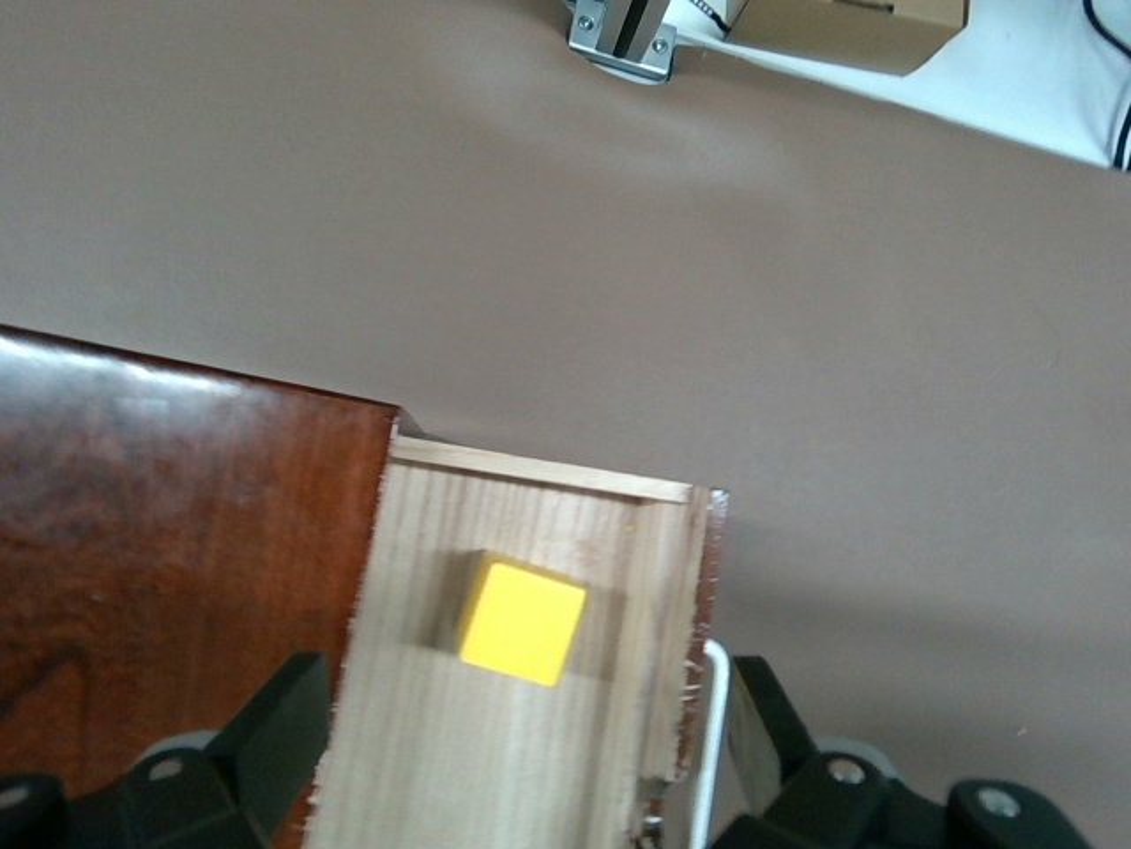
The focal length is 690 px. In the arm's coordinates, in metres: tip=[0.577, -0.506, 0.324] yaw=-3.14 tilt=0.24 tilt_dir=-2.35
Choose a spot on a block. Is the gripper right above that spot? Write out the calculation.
Block: pixel (522, 619)
Spot straight below the gripper: (492, 591)
Offset right in the picture ≈ 0.014 m
Offset up in the picture ≈ -0.014 m
Picture right, in the arm's axes = (cos(yaw), sin(yaw)) = (cos(-3.14), sin(-3.14)) = (-1.000, -0.002)
Picture up, in the arm's axes = (-sin(yaw), cos(yaw)) = (0.002, -1.000)
Move = offset right * picture right + offset up * picture up = 0.014 * (-1.000, -0.002) + (-0.014) * (0.002, -1.000) = (-0.014, 0.014) m
Goal = tip + move = (0.577, -0.506) + (-0.014, 0.014) = (0.563, -0.492) m
Length of the move = sqrt((-0.014)^2 + 0.014^2) = 0.01980 m
Lined up (within 0.02 m)? 0.01980 < 0.02, so yes
